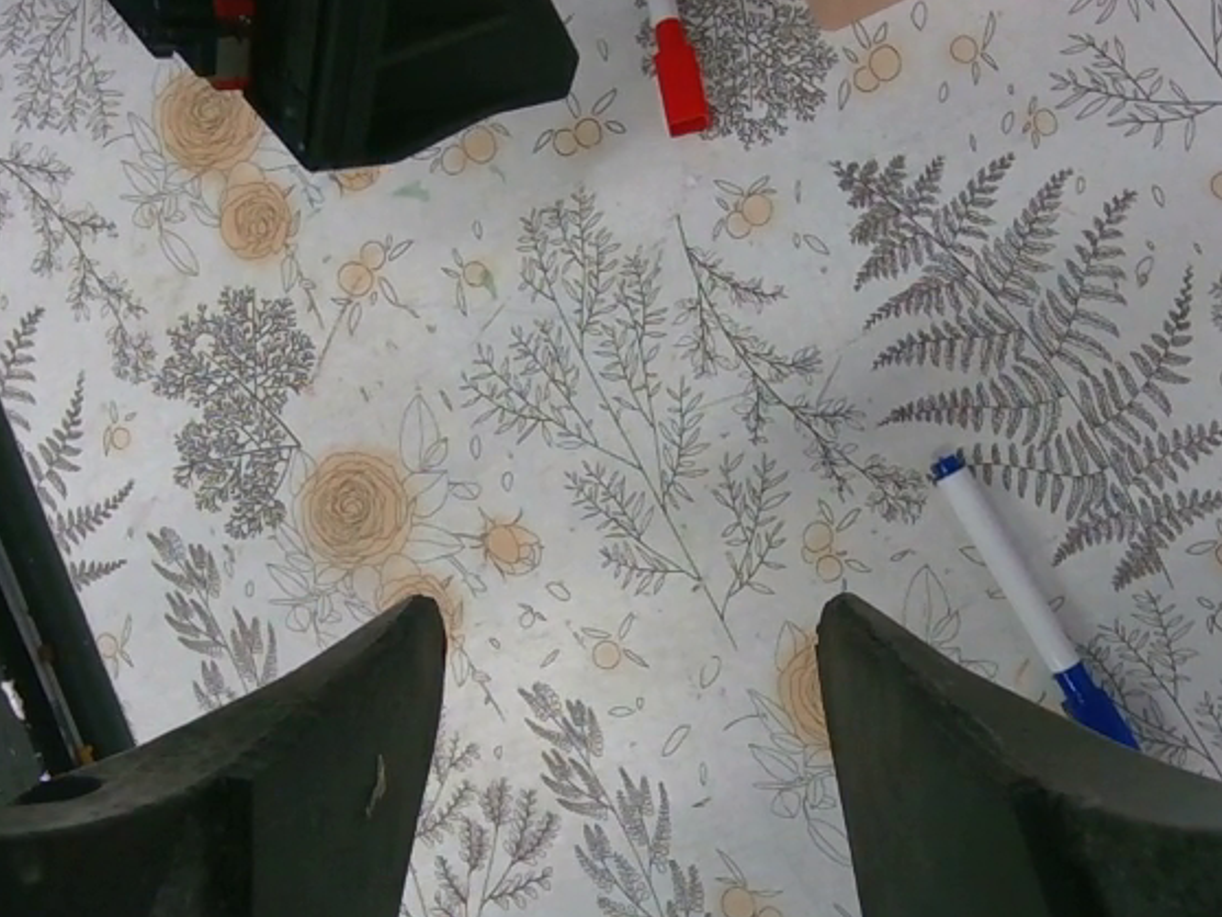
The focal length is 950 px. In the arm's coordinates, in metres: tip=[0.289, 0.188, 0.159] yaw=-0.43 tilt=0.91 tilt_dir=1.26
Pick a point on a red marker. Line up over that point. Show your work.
Red marker: at (681, 73)
Going straight down, the gripper lands at: (705, 572)
Offset right in the image: about -0.006 m
Offset up in the image: about 0.155 m
Image right, in the arm's axes = (cos(yaw), sin(yaw)) = (cos(-0.43), sin(-0.43)) = (0.909, -0.417)
Image up, in the arm's axes = (-sin(yaw), cos(yaw)) = (0.417, 0.909)
Move = offset right * image right + offset up * image up = -0.006 * (0.909, -0.417) + 0.155 * (0.417, 0.909) = (0.059, 0.143) m
Target = tip + move = (0.289, 0.188) + (0.059, 0.143) = (0.348, 0.331) m
Length of the move = sqrt(0.059^2 + 0.143^2) = 0.155 m
Lined up to begin with (within 0.02 m)? 0.155 >= 0.02, so no
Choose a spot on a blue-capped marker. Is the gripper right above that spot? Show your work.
Blue-capped marker: at (1034, 610)
Going straight down, the gripper lands at: (705, 572)
Offset right in the image: about 0.097 m
Offset up in the image: about -0.010 m
Image right, in the arm's axes = (cos(yaw), sin(yaw)) = (cos(-0.43), sin(-0.43)) = (0.909, -0.417)
Image up, in the arm's axes = (-sin(yaw), cos(yaw)) = (0.417, 0.909)
Move = offset right * image right + offset up * image up = 0.097 * (0.909, -0.417) + (-0.010) * (0.417, 0.909) = (0.084, -0.050) m
Target = tip + move = (0.289, 0.188) + (0.084, -0.050) = (0.373, 0.138) m
Length of the move = sqrt(0.084^2 + (-0.050)^2) = 0.098 m
Lined up (within 0.02 m)? 0.098 >= 0.02, so no
